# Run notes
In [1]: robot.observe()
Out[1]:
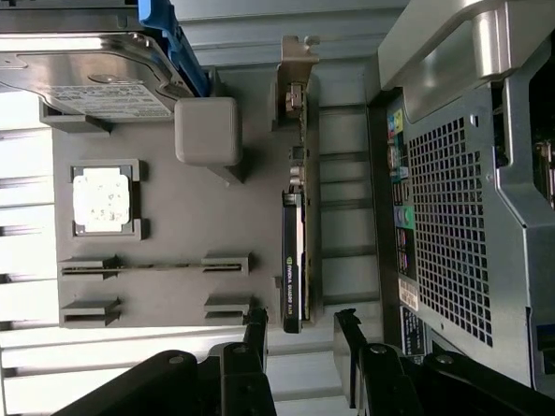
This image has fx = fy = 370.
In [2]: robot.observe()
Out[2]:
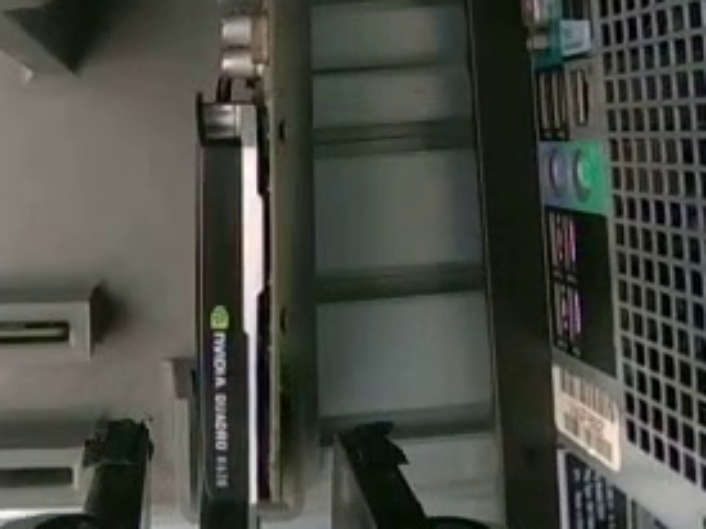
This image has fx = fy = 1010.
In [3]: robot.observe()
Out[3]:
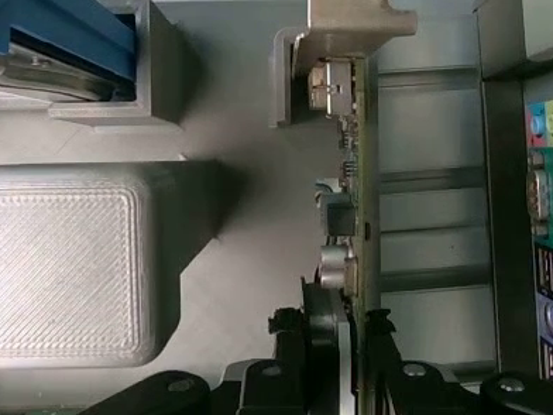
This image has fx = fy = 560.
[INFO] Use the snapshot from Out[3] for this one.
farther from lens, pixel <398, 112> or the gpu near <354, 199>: pixel <398, 112>
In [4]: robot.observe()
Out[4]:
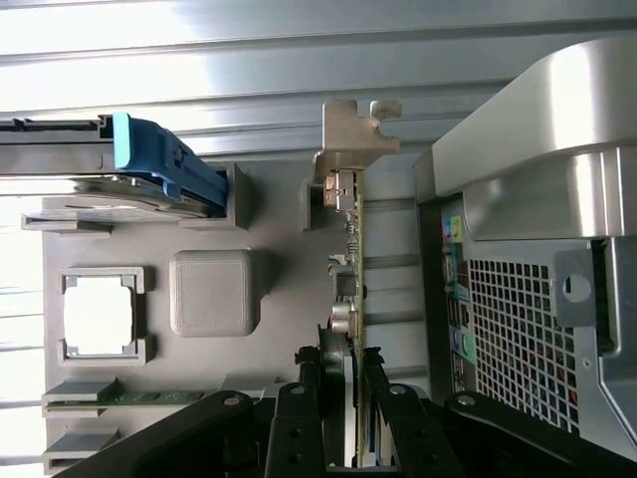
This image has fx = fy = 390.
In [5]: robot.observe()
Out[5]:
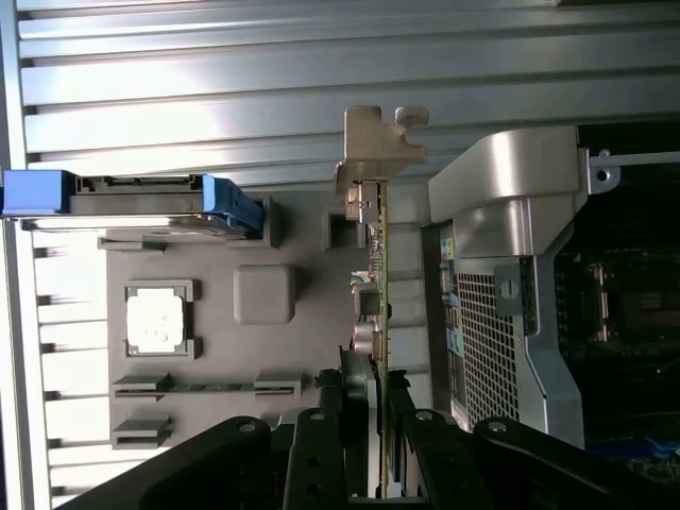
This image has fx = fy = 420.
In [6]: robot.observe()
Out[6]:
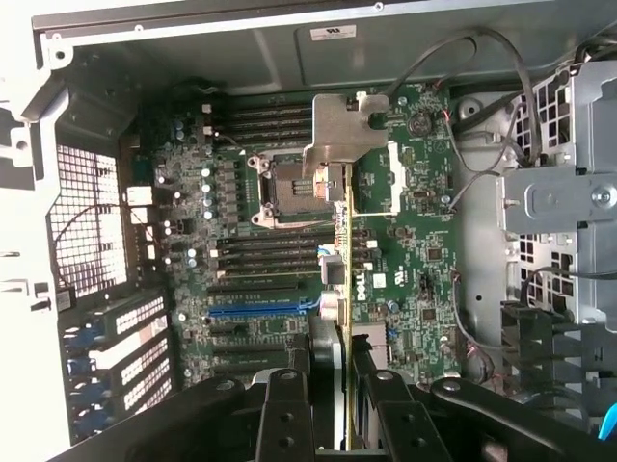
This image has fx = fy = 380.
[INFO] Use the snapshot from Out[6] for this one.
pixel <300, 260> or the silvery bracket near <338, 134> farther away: pixel <300, 260>
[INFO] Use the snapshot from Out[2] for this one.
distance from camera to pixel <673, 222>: 20.8 centimetres
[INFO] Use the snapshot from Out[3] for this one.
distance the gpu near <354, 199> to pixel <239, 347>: 9.5 centimetres
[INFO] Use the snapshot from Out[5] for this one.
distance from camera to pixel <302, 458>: 8.6 centimetres
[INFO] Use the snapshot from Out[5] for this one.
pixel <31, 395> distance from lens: 34.6 centimetres
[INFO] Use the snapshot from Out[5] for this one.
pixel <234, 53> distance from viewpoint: 35.2 centimetres
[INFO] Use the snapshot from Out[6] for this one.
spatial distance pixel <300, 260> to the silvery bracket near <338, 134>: 24.8 centimetres
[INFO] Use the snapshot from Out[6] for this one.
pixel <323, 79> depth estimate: 34.0 centimetres
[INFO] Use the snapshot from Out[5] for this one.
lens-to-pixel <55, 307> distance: 34.8 centimetres
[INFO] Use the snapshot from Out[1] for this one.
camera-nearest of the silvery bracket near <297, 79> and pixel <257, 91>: the silvery bracket near <297, 79>
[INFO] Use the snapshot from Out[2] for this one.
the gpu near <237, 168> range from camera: 19.3 centimetres
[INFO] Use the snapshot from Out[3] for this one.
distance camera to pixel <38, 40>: 11.7 centimetres
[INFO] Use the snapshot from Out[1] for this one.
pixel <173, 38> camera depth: 16.6 centimetres
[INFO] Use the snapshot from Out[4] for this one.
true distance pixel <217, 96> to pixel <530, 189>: 21.6 centimetres
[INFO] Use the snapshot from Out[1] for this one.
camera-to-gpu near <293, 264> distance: 22.8 centimetres
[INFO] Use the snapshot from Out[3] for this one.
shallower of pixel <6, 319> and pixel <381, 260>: pixel <6, 319>
